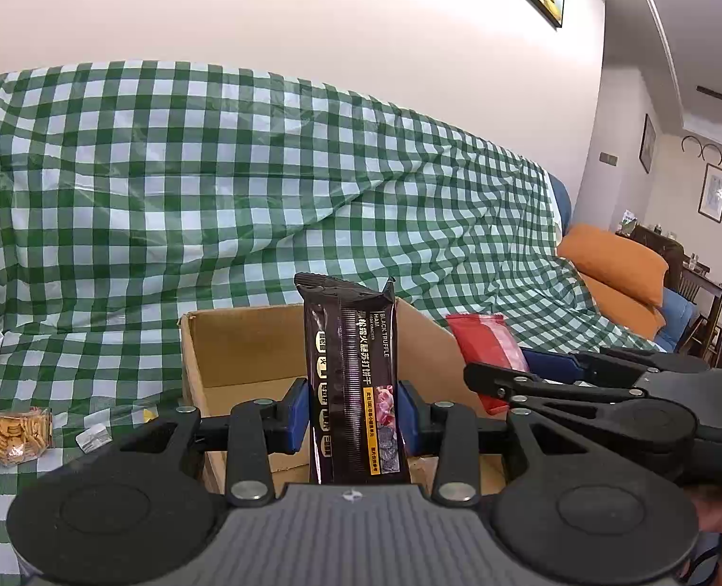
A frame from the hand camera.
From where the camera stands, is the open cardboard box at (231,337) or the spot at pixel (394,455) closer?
spot at pixel (394,455)

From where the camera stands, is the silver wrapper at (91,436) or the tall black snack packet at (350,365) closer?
tall black snack packet

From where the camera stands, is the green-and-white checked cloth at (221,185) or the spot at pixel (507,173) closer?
green-and-white checked cloth at (221,185)

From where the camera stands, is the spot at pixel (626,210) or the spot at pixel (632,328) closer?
spot at pixel (632,328)

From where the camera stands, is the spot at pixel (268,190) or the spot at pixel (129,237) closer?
spot at pixel (129,237)

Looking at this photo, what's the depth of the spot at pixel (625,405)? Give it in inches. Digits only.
4.6

